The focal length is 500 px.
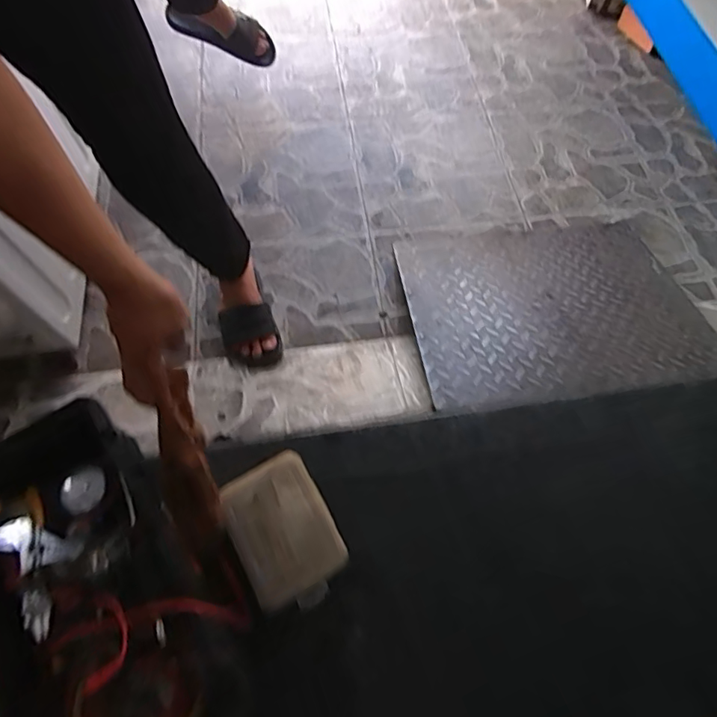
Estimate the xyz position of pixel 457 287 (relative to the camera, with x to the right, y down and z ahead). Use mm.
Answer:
(221, -159, 1069)

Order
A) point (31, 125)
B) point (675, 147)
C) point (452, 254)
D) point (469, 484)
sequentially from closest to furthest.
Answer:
point (31, 125) < point (469, 484) < point (452, 254) < point (675, 147)

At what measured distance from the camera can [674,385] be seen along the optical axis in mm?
884

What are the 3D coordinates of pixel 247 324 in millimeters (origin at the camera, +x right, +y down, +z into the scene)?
(-219, -73, 1031)

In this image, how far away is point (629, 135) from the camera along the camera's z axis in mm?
1318

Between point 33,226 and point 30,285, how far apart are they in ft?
1.77

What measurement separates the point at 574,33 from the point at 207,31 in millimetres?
1170

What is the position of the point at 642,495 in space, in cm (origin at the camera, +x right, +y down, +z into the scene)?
(46.4, 21.9, 79.8)

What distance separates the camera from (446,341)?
3.220 feet

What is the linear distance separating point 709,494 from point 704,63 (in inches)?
46.24

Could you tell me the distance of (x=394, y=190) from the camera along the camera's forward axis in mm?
1237

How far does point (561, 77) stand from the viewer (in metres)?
1.42

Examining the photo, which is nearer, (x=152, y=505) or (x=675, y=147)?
(x=152, y=505)

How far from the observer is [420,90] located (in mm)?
1383

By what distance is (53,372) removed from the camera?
103.2cm

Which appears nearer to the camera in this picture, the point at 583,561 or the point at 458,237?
the point at 583,561

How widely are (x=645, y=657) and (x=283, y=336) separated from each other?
31.89 inches

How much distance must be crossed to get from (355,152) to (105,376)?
799 mm

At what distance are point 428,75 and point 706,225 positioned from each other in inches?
34.87

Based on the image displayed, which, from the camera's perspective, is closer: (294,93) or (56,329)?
(56,329)

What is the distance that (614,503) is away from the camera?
2.612 feet

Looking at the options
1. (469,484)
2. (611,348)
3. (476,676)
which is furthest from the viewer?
(611,348)

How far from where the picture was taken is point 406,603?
750 millimetres
